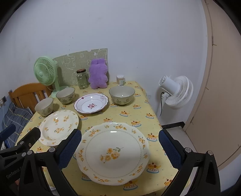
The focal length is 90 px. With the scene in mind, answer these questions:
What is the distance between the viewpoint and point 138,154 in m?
0.235

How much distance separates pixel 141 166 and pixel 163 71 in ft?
2.459

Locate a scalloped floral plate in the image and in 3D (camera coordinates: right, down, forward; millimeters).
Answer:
(112,152), at (-23, 148, 252)

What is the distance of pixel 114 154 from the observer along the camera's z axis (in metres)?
0.247

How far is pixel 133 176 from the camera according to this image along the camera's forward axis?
168mm

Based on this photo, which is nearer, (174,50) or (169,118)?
(174,50)

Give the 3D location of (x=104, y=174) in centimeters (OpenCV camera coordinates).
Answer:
(-3.9, 18.4, 18.5)

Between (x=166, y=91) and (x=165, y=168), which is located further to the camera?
(x=166, y=91)

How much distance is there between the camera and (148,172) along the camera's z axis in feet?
0.636

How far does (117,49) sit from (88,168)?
0.702 metres

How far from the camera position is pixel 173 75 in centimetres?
73.2

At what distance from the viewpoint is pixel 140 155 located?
227mm

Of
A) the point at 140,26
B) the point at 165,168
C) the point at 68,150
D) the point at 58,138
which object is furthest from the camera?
the point at 140,26

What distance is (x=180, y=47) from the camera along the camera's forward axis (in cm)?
58.1

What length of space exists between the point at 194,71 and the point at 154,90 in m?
0.544

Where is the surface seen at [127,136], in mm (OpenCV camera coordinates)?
(24, 108, 294)

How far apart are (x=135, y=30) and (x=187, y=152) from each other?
2.427 feet

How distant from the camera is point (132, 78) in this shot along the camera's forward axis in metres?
0.736
